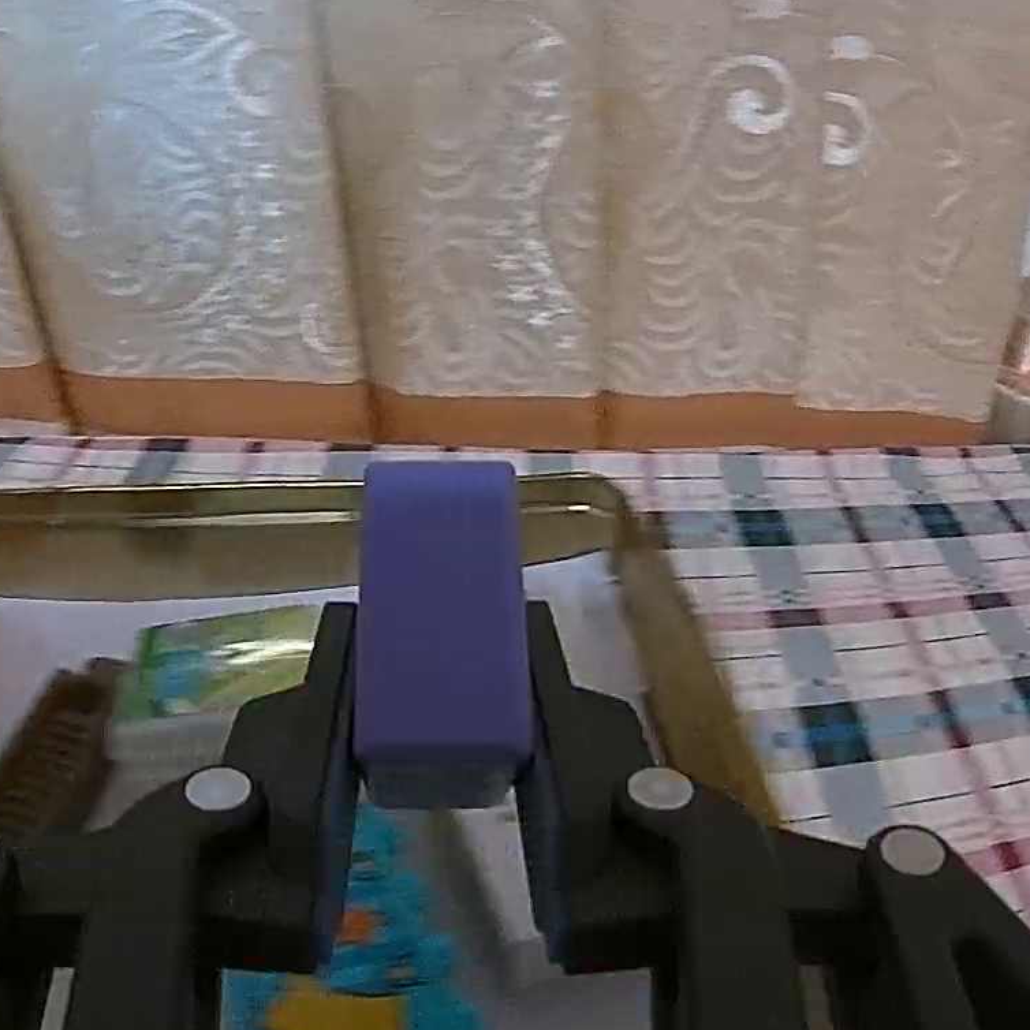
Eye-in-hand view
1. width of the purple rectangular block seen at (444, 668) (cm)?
1.9
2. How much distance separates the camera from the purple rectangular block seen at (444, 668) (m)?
0.091
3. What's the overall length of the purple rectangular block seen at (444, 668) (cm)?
4.3
